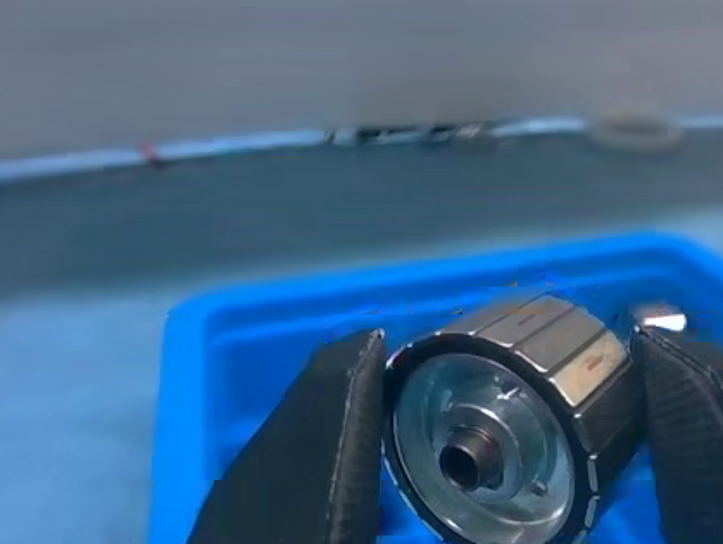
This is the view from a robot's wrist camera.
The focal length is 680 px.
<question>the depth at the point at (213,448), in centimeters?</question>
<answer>around 20.5 centimeters</answer>
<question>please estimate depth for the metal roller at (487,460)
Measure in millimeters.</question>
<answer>around 95 millimeters</answer>
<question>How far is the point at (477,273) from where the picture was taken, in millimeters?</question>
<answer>around 285 millimeters</answer>
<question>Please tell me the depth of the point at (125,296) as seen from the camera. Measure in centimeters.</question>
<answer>around 40.9 centimeters</answer>
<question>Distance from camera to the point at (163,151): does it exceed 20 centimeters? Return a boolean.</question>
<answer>true</answer>
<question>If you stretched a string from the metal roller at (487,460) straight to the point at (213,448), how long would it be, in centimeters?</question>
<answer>around 12.8 centimeters</answer>
